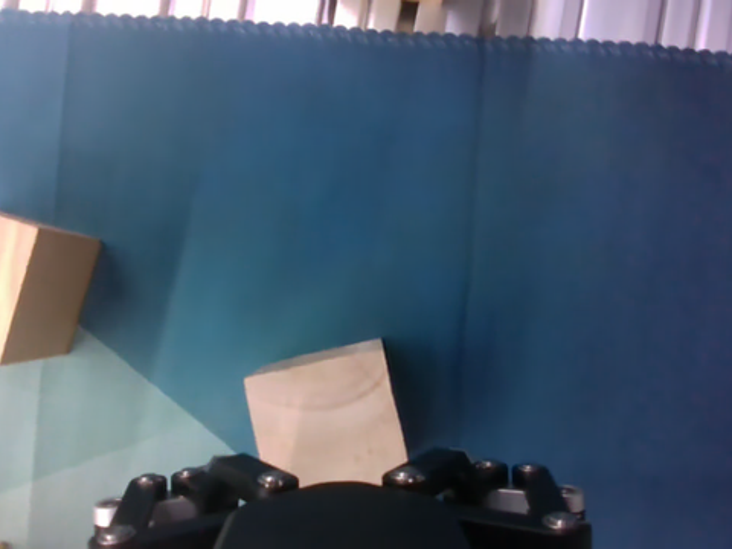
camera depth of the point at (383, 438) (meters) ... 0.275
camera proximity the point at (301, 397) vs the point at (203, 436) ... point at (301, 397)
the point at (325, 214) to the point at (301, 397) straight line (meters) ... 0.101
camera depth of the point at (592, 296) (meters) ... 0.335
